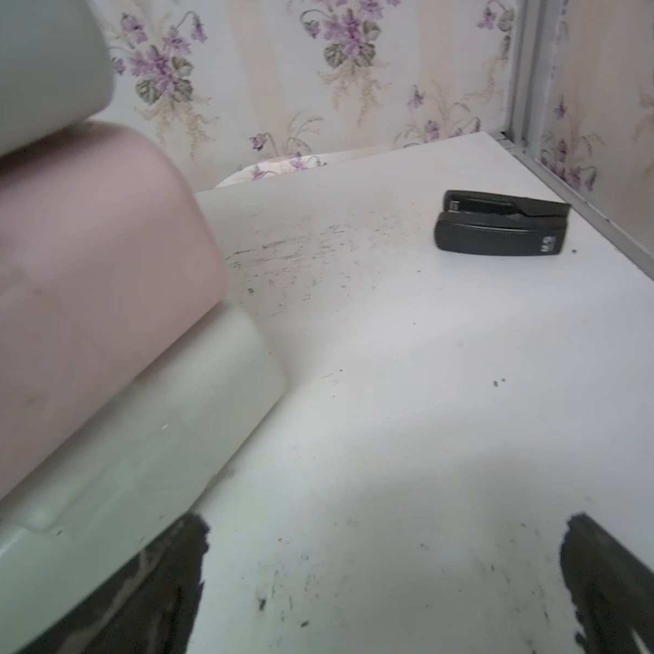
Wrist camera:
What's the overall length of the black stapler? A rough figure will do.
10 centimetres.
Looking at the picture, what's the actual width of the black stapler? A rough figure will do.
5 centimetres.
